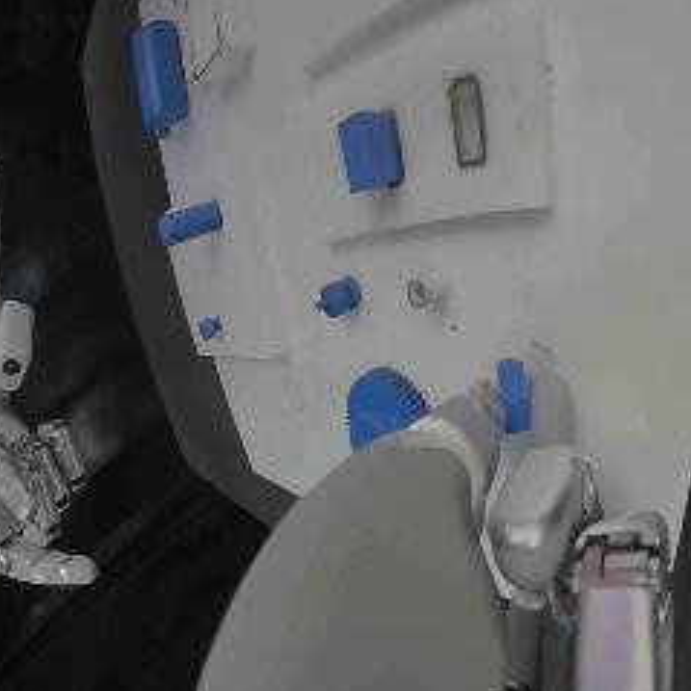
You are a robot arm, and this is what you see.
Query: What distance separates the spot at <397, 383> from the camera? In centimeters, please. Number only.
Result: 18.5
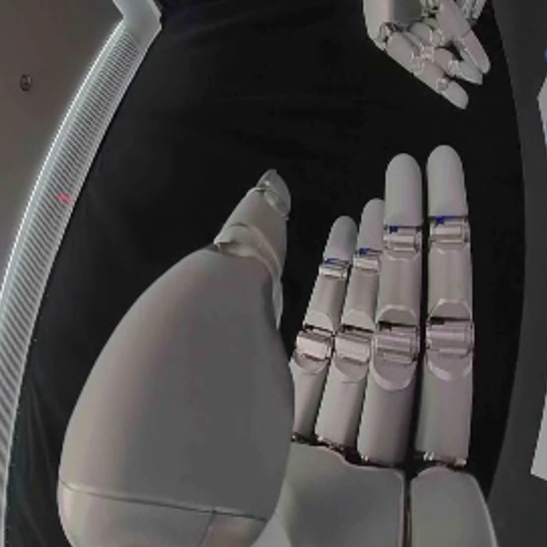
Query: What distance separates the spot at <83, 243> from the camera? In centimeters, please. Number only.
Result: 89.9
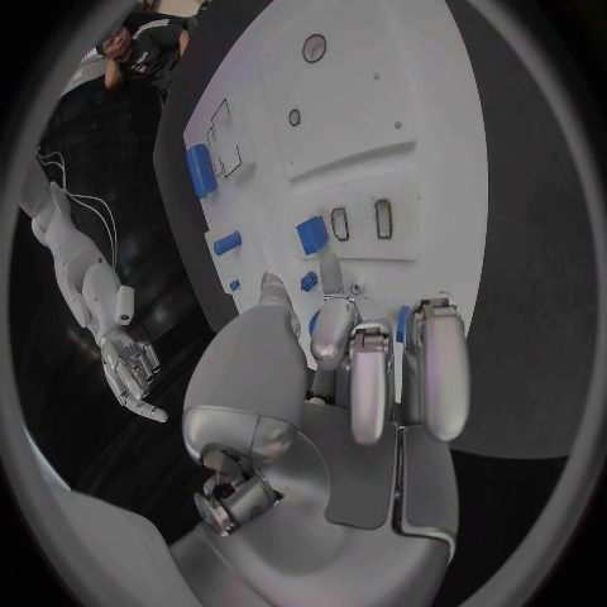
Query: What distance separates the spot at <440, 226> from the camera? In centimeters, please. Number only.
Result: 9.5
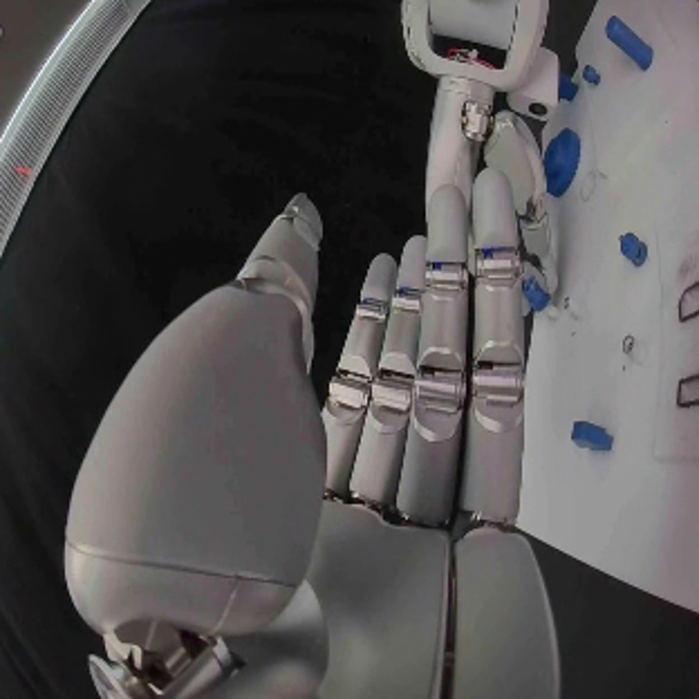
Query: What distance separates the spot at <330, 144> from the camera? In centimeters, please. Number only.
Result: 65.0
